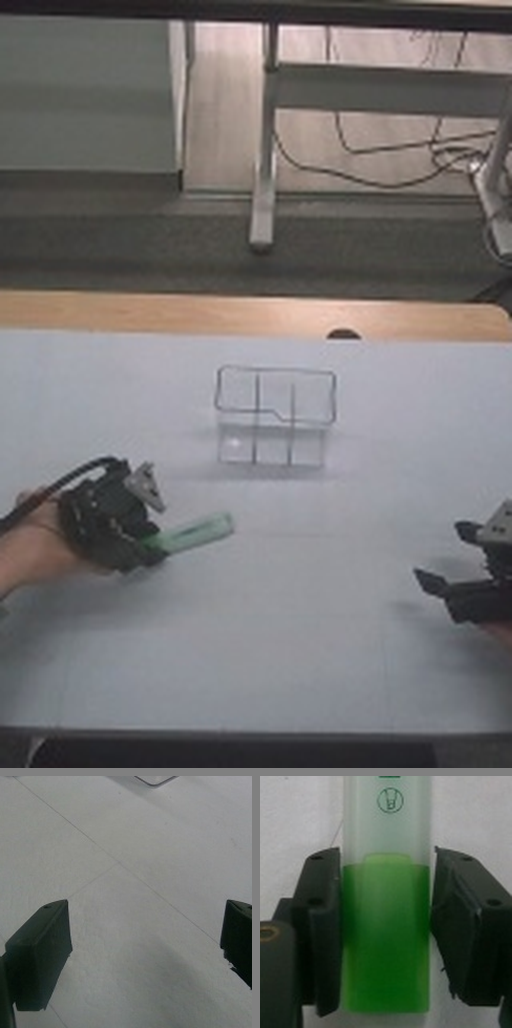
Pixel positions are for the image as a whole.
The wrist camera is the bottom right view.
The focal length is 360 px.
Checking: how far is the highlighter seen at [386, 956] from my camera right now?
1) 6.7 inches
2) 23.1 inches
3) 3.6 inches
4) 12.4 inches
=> 3)
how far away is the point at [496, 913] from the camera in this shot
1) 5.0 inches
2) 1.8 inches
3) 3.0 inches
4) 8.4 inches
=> 3)
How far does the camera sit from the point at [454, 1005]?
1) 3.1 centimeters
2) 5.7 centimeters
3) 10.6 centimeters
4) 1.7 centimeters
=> 3)
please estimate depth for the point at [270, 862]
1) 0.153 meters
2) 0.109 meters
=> 2)
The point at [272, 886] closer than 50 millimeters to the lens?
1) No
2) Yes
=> 1)
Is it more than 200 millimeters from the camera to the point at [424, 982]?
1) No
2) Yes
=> 1)
